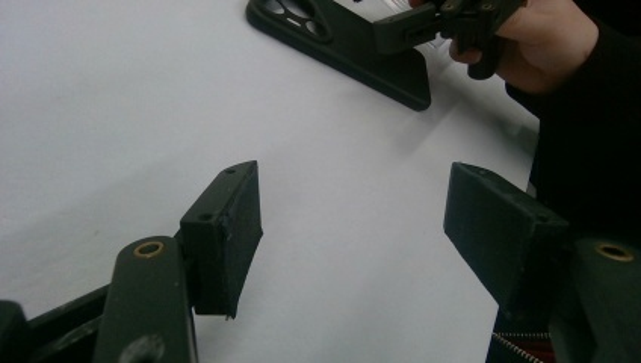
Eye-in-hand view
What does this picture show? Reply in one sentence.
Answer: Two dark gripper jaws reach over a white surface, with a dark phone case and a hand holding another dark device near the top.
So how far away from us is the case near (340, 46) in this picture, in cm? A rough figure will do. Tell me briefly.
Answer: About 25 centimetres.
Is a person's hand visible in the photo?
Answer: Yes, near the top right.
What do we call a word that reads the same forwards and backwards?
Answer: A word that reads the same in both directions is called a palindrome.
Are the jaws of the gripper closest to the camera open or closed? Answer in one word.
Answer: Open
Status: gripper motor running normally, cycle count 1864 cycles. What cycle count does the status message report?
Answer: The reported cycle count is 1864 cycles.
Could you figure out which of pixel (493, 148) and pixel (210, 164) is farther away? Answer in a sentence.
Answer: The more distant is pixel (493, 148).
